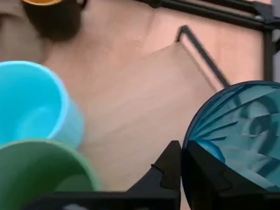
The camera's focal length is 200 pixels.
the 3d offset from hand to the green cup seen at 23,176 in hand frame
0.122m left / 0.048m down / 0.039m forward.
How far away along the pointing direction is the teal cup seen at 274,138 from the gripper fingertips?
0.023m.
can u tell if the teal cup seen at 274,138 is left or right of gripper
Right.
